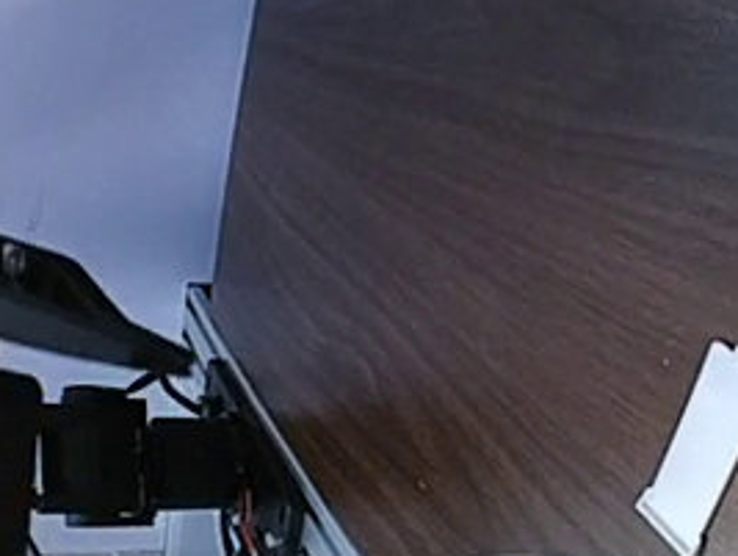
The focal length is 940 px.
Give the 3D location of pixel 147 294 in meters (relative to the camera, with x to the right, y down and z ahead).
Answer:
(-0.188, 0.017, 0.788)

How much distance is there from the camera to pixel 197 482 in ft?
1.971

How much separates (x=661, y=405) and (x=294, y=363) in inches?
12.66

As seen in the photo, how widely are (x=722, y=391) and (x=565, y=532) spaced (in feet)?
0.305

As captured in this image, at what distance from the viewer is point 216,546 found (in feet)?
2.315

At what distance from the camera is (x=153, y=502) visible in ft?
1.934

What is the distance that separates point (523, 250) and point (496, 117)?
0.057 meters

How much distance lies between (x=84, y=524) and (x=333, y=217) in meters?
0.247

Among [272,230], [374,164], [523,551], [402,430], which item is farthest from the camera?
[272,230]

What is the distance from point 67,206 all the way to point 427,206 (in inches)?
16.70

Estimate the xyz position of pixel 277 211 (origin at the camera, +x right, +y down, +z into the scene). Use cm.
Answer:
(-5.8, -4.2, 60.0)

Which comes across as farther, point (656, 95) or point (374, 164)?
point (374, 164)

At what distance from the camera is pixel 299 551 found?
550 millimetres

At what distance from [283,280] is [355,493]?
0.159m

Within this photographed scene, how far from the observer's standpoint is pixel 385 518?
1.464 feet

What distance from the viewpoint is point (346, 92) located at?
0.504m

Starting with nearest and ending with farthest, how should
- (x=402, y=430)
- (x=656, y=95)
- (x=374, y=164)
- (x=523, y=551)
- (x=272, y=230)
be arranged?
(x=656, y=95), (x=523, y=551), (x=402, y=430), (x=374, y=164), (x=272, y=230)

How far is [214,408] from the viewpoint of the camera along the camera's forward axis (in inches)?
26.56

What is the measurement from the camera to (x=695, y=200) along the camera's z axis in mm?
259

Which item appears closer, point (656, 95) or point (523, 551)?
point (656, 95)

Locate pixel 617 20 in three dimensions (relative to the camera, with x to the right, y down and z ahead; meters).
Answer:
(0.081, -0.084, 0.292)

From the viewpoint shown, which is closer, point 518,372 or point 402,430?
point 518,372

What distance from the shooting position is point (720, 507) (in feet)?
0.815
